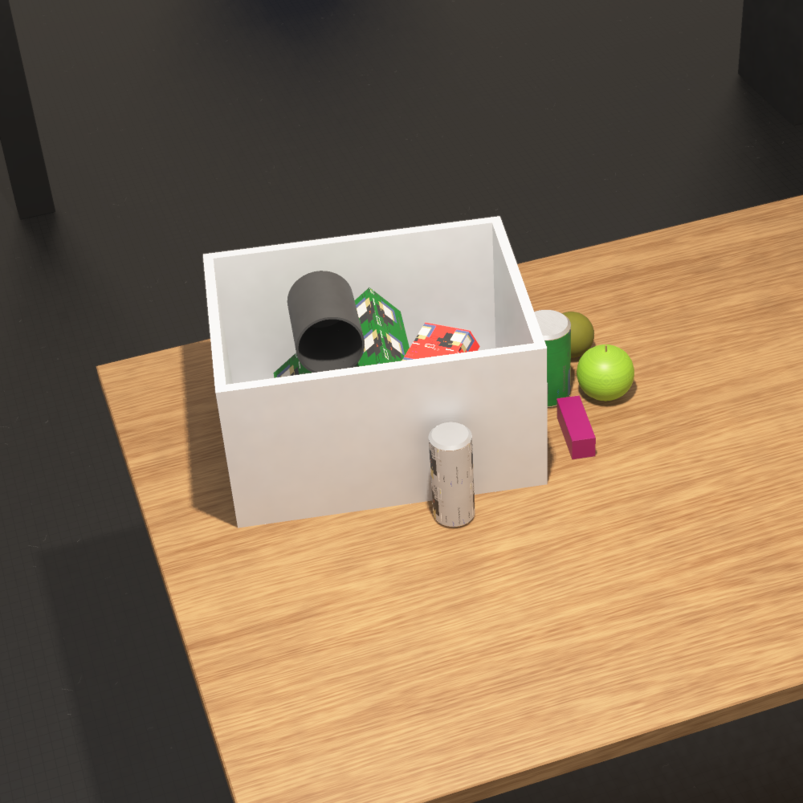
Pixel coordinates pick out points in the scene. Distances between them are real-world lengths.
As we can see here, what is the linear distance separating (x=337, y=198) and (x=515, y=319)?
178.3 cm

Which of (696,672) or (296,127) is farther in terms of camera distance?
(296,127)

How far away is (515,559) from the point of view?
6.659 feet

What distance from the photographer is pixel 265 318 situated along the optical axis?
2.259 metres

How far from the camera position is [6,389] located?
3358 millimetres

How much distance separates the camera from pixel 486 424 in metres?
2.055

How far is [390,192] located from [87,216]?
70.8cm

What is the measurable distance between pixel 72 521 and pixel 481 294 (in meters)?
1.099

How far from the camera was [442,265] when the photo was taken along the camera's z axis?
224.7cm

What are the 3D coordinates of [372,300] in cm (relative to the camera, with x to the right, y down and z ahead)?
(-3.9, -13.2, 217.9)

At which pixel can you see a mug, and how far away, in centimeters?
(325, 336), 212.4 centimeters

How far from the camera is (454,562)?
6.665 ft

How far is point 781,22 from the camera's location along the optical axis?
3.915 m

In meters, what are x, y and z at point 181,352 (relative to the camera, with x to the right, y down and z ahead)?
(-0.318, -0.071, 2.399)

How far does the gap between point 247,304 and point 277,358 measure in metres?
0.101

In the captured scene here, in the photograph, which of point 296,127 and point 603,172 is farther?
point 296,127

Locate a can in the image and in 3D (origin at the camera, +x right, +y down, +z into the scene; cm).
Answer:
(452, 474), at (6.2, 8.9, 202.0)

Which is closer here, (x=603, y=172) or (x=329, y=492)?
(x=329, y=492)

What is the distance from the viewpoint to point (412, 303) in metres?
2.280
